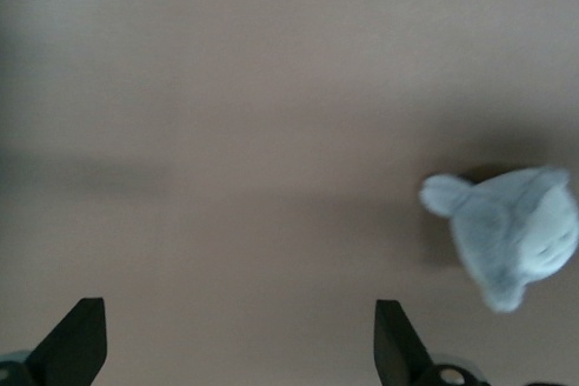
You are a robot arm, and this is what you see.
The lateral correction needed for the small grey plush toy is to the right.
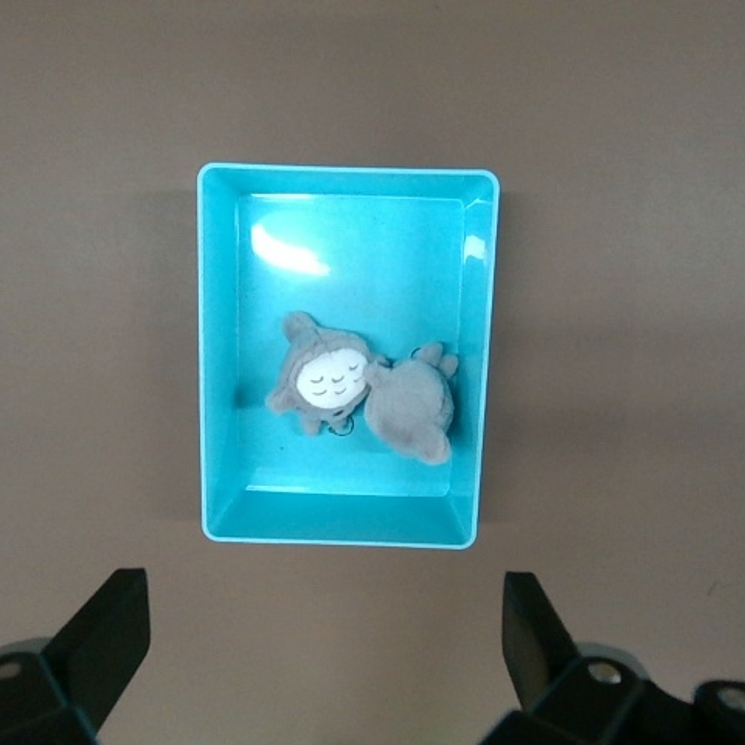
The lateral correction needed for the small grey plush toy at (408, 404) is to the right.
